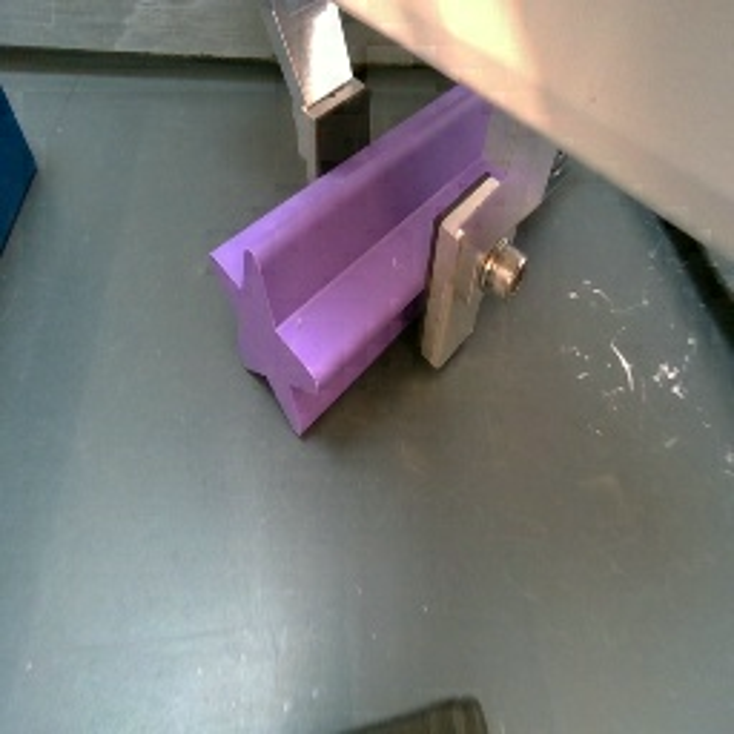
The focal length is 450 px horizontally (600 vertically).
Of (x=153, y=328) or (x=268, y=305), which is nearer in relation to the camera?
(x=268, y=305)

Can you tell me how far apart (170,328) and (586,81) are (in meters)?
0.123

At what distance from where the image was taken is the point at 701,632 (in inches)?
4.24

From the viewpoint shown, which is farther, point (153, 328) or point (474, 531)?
point (153, 328)

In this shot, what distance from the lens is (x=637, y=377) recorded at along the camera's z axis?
14.4 cm

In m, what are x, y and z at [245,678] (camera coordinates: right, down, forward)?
(-0.025, 0.050, 0.097)

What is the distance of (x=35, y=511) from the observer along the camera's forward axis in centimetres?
11.1

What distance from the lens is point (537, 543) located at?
116mm

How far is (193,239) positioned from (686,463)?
0.167 metres

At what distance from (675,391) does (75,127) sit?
0.786 ft

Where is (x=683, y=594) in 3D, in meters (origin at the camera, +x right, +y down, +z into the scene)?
(0.082, 0.042, 0.112)

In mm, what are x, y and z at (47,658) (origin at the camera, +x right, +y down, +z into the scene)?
(-68, 47, 97)

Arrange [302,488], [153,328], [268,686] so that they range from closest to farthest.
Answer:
[268,686] < [302,488] < [153,328]

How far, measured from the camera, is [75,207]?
0.164m

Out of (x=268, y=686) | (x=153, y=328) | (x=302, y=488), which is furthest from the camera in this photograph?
(x=153, y=328)

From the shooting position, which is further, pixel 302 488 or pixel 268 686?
pixel 302 488

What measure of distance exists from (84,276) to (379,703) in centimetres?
13.4

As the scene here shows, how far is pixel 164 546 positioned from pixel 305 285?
0.059 m

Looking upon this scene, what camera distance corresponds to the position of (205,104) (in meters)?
0.201

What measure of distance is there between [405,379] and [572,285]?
0.236 feet

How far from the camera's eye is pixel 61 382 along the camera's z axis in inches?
5.08

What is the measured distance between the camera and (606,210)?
0.184 meters

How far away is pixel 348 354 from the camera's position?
106 millimetres
